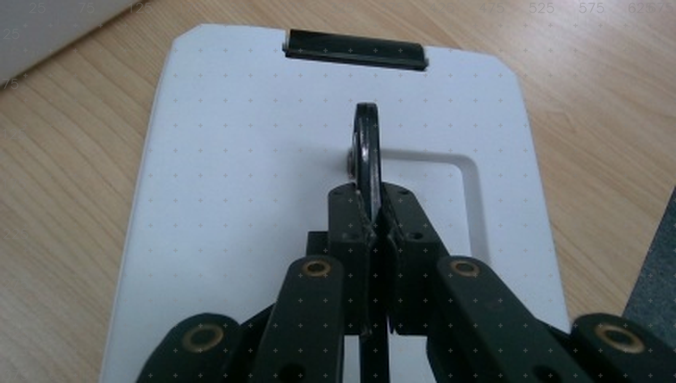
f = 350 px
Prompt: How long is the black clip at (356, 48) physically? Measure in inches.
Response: 2.8

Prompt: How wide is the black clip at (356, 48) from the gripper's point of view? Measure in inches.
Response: 0.5

